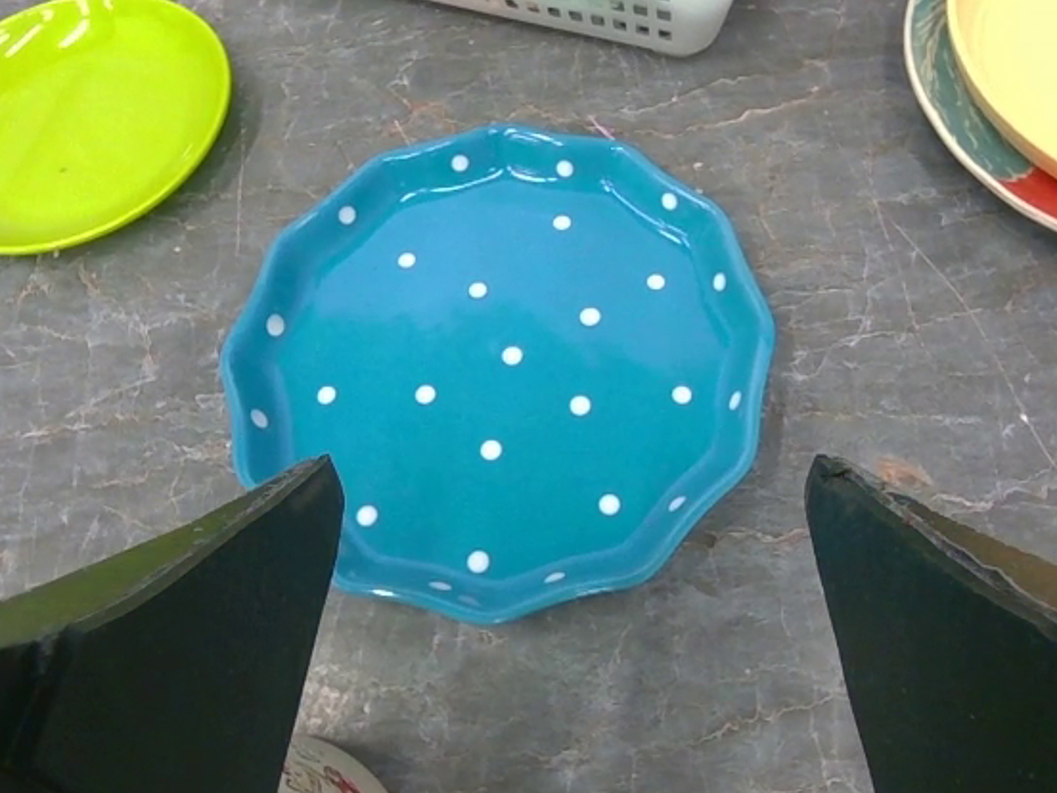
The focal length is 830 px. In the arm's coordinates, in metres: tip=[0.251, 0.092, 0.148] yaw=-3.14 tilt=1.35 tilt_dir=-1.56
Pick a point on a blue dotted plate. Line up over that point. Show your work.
Blue dotted plate: pixel (502, 339)
Going straight down, the gripper lands at: (600, 620)
Error right in the image ≈ -0.035 m
Error up in the image ≈ 0.102 m
Image right, in the arm's axes = (cos(yaw), sin(yaw)) = (cos(-3.14), sin(-3.14)) = (-1.000, -0.002)
Image up, in the arm's axes = (-sin(yaw), cos(yaw)) = (0.002, -1.000)
Move = error right × image right + error up × image up = -0.035 × (-1.000, -0.002) + 0.102 × (0.002, -1.000) = (0.035, -0.102) m
Goal = tip + move = (0.251, 0.092) + (0.035, -0.102) = (0.286, -0.010) m
Length of the move = √(0.035² + (-0.102)²) = 0.108 m
Lined up already (within 0.02 m)? 0.108 ≥ 0.02, so no
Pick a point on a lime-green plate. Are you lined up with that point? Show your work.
Lime-green plate: pixel (62, 121)
Going straight down, the gripper lands at: (600, 620)
Error right in the image ≈ -0.247 m
Error up in the image ≈ 0.226 m
Image right, in the arm's axes = (cos(yaw), sin(yaw)) = (cos(-3.14), sin(-3.14)) = (-1.000, -0.002)
Image up, in the arm's axes = (-sin(yaw), cos(yaw)) = (0.002, -1.000)
Move = error right × image right + error up × image up = -0.247 × (-1.000, -0.002) + 0.226 × (0.002, -1.000) = (0.247, -0.226) m
Goal = tip + move = (0.251, 0.092) + (0.247, -0.226) = (0.498, -0.134) m
Length of the move = √(0.247² + (-0.226)²) = 0.335 m
Lined up (within 0.02 m)? 0.335 ≥ 0.02, so no
